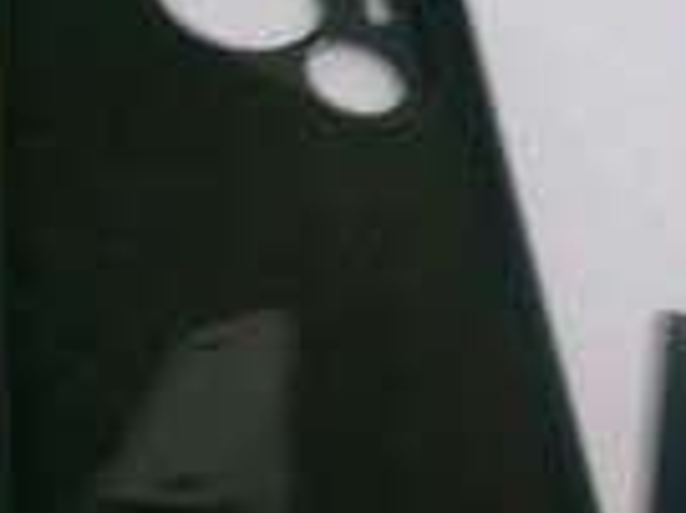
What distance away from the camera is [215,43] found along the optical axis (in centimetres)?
18.8

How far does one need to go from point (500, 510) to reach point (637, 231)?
0.07 metres

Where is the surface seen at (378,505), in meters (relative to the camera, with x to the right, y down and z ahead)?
(0.005, 0.034, 0.148)

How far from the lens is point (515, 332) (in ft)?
0.56

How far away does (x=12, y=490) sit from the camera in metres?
0.14

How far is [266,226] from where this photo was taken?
16.9 cm

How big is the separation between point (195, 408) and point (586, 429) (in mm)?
92

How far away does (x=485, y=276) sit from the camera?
175mm

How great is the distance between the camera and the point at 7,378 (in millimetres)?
143

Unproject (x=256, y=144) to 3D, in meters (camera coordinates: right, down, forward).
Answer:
(-0.014, -0.017, 0.177)

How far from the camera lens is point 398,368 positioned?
16.1 centimetres

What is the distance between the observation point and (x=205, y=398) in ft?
0.30

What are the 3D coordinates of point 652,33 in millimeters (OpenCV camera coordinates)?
(62, -44, 226)

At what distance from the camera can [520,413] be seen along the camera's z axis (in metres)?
0.16
